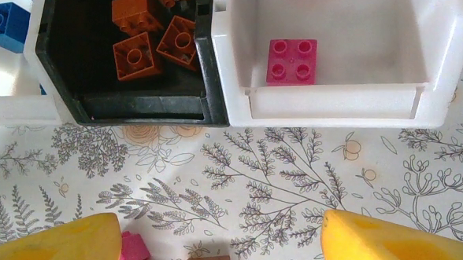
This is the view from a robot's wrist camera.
Which of the gripper's sides, right or left, faces the bright pink lego @ (292, 57) from the wrist camera's view?
Right.
Which way, right or left, should the view swing so the shot moves off the bright pink lego @ (292, 57) and onto the pink brick @ (135, 252)?
Left.
